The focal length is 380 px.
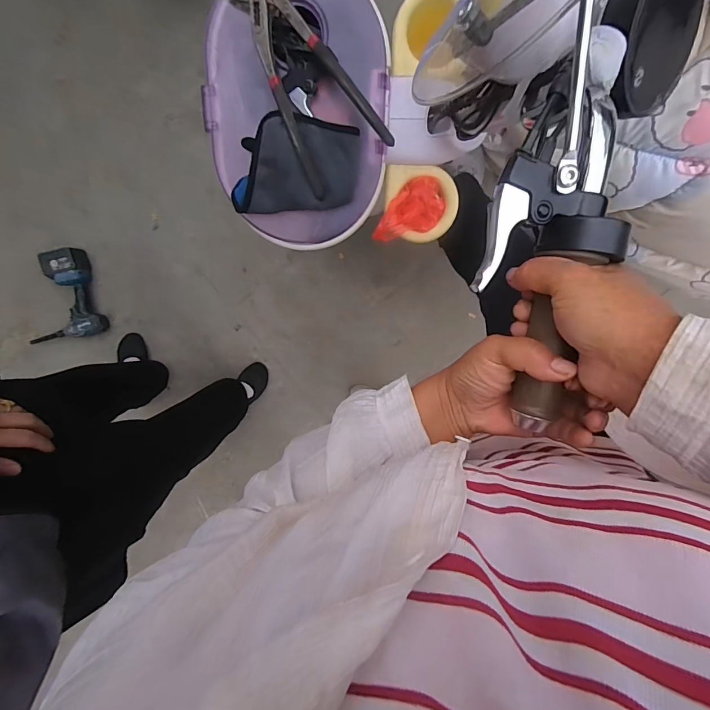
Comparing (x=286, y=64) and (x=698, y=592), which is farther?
(x=286, y=64)

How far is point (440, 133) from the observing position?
0.559 metres

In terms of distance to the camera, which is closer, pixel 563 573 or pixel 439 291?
pixel 563 573

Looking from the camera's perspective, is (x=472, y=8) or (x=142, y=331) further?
(x=142, y=331)

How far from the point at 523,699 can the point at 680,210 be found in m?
0.720

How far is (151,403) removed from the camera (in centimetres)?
125.2

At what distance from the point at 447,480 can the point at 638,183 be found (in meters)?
0.628

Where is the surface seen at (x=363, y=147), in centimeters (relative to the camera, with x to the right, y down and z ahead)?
(1.3, -31.7, 57.7)

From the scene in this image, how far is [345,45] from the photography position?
1.755ft

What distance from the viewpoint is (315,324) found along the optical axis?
132.4cm

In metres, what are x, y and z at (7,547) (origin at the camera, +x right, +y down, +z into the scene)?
(-0.308, 0.171, 0.335)

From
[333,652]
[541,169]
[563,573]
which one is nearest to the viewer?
[333,652]

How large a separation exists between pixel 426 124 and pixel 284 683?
64.2cm

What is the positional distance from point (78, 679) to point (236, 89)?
665 millimetres

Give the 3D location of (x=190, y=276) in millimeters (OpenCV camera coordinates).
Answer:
(-546, -259, 1251)

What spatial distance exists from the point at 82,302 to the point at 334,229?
42.68 inches

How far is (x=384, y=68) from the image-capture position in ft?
1.761

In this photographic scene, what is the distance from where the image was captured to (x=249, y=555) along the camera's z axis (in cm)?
21.9

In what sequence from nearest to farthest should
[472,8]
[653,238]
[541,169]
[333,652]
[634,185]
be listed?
[333,652] < [541,169] < [472,8] < [634,185] < [653,238]

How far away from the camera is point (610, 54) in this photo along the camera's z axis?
25.4 centimetres

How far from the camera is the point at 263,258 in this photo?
1256 millimetres

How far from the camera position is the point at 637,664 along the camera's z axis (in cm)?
13.0

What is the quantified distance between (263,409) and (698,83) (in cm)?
124.2
